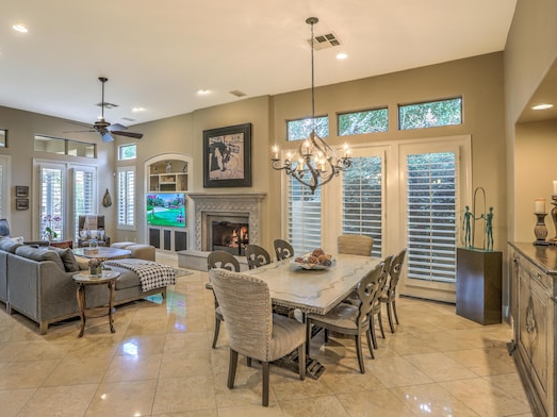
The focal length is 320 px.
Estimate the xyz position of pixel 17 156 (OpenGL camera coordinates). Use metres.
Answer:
(-5.93, 1.17, -7.02)

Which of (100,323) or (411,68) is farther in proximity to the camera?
(411,68)

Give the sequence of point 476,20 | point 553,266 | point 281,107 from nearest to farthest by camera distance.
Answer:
point 553,266
point 476,20
point 281,107

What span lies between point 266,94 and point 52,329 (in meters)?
5.01

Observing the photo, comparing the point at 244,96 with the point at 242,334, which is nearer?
the point at 242,334

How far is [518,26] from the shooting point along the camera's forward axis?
3457 mm

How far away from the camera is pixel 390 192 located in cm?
514

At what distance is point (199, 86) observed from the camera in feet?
18.9

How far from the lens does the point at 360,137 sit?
17.8 feet

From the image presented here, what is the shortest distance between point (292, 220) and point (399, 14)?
3.51m

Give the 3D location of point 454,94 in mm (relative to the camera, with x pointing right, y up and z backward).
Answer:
(2482, 1627, -4782)

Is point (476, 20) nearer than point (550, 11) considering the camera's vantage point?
No

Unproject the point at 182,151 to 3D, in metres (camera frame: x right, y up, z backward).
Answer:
(-2.32, 1.37, -7.69)

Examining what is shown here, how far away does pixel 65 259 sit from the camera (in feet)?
12.3

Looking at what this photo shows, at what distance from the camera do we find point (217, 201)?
678cm

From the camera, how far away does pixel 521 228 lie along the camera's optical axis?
12.5 feet

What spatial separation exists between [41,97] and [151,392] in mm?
6396

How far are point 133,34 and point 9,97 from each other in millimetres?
4263

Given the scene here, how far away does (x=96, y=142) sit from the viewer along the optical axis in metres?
8.53

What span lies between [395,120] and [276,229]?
2.75 meters

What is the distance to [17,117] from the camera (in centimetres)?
700

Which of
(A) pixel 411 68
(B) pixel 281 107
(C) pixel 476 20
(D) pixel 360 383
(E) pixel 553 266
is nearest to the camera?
(E) pixel 553 266

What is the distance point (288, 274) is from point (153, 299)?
8.57ft
